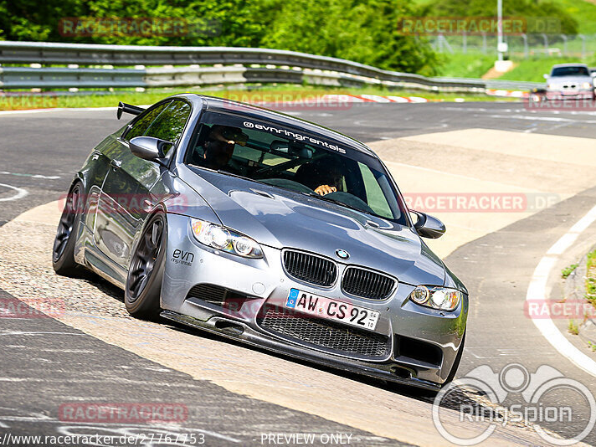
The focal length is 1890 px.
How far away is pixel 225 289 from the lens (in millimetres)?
11354

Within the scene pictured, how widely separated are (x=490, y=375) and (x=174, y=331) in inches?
145

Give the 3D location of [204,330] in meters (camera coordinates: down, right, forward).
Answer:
(0.66, -0.57, 11.64)

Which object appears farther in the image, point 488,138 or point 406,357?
point 488,138

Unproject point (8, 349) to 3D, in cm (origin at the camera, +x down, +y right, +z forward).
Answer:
(66, -151, 986)

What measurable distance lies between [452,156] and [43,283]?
22258mm

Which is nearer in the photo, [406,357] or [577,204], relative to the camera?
[406,357]

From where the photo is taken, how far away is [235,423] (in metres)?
8.14

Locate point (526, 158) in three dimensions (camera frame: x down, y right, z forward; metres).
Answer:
(-1.25, 4.40, 36.32)

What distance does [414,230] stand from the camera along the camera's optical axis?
14348mm

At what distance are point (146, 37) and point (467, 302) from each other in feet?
224

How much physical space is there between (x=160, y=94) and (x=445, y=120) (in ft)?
23.8

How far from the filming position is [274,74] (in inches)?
2341

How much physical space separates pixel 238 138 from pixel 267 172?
1.23ft

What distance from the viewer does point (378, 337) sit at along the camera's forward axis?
11.6 m

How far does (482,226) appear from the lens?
2714 centimetres

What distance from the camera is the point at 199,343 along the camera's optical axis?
1134 cm

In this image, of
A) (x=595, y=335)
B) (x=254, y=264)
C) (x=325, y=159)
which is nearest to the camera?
(x=254, y=264)

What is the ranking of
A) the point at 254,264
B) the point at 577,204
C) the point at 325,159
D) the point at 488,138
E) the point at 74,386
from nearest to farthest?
the point at 74,386 → the point at 254,264 → the point at 325,159 → the point at 577,204 → the point at 488,138

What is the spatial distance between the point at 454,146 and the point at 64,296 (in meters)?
25.1

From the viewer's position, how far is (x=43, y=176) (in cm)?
2478

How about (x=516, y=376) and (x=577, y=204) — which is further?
(x=577, y=204)

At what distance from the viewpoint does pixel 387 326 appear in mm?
11529
